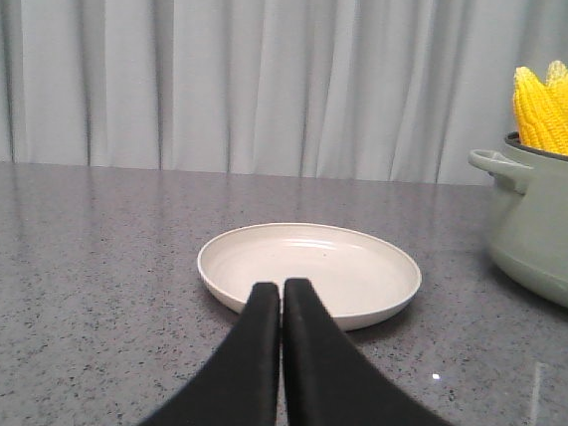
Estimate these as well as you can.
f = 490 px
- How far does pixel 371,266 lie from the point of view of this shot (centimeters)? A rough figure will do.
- around 48 centimeters
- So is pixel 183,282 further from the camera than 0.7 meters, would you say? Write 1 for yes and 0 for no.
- 0
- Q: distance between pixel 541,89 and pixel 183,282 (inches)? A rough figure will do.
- around 16 inches
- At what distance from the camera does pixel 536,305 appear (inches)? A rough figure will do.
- around 18 inches
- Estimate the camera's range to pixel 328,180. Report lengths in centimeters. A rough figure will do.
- around 85 centimeters
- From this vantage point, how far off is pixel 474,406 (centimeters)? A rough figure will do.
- around 32 centimeters
